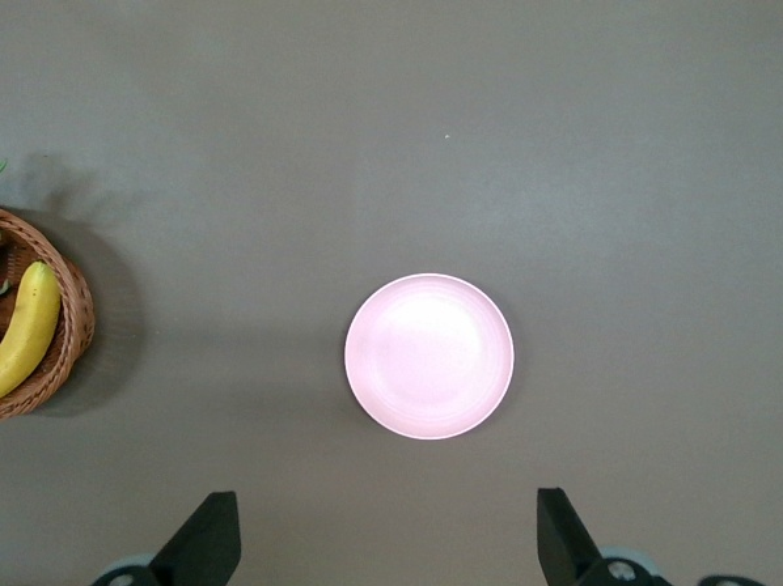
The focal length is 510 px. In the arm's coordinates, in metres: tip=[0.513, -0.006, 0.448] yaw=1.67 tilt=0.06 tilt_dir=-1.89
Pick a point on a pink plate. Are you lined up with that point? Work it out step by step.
Pink plate: at (430, 355)
Spot straight below the gripper: (430, 332)
Offset right in the image ≈ -0.001 m
Offset up in the image ≈ -0.027 m
Image right, in the arm's axes = (cos(yaw), sin(yaw)) = (cos(1.67), sin(1.67)) = (-0.099, 0.995)
Image up, in the arm's axes = (-sin(yaw), cos(yaw)) = (-0.995, -0.099)
Move = offset right · image right + offset up · image up = -0.001 · (-0.099, 0.995) + (-0.027) · (-0.995, -0.099) = (0.027, 0.002) m
New position = tip + move = (0.513, -0.006) + (0.027, 0.002) = (0.540, -0.004) m
Length of the move = √(0.027² + 0.002²) = 0.027 m
Lined up (within 0.02 m)? 0.027 ≥ 0.02, so no
